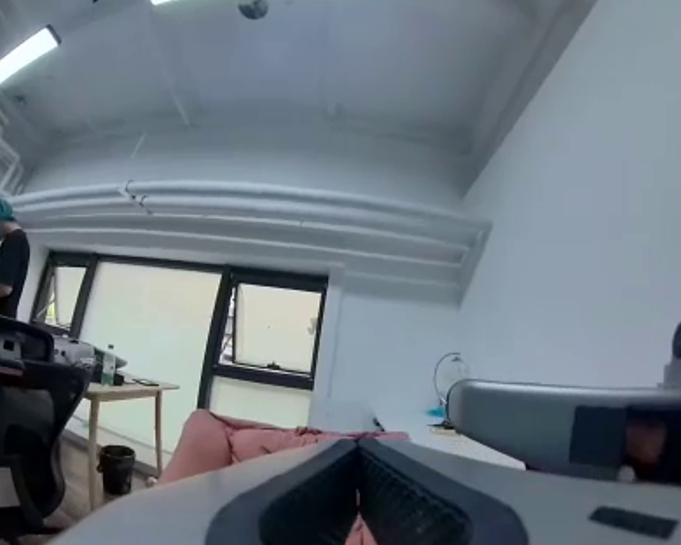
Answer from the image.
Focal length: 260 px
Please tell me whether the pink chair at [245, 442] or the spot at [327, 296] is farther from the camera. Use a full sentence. Looking at the pink chair at [245, 442] and the spot at [327, 296], the one further back is the spot at [327, 296].
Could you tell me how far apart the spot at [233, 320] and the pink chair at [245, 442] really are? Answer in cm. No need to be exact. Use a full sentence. The distance from the spot at [233, 320] to the pink chair at [245, 442] is 169 cm.
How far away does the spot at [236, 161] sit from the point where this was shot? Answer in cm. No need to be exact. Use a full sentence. The z-distance from the camera to the spot at [236, 161] is 212 cm.
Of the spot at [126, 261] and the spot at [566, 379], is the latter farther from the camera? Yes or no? no
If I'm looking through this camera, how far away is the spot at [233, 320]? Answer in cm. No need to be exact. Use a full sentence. Looking through the camera, the spot at [233, 320] is about 212 cm away.
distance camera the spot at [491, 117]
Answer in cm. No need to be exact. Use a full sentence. The distance from the camera to the spot at [491, 117] is 183 cm.
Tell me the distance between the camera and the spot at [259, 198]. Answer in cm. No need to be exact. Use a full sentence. The camera is separated from the spot at [259, 198] by 163 cm.
